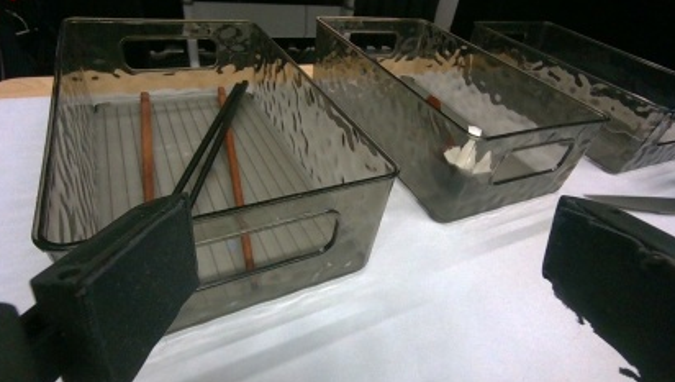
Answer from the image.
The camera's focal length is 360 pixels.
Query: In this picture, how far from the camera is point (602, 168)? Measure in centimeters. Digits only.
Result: 37.7
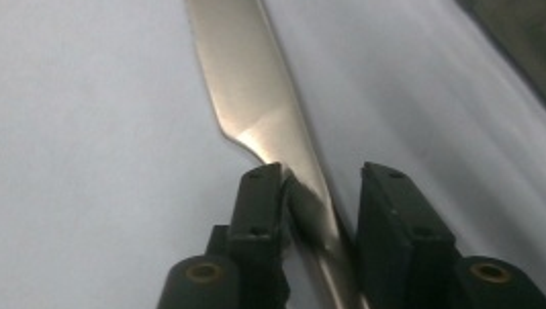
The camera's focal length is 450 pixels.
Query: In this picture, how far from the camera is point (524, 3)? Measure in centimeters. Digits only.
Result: 10.0
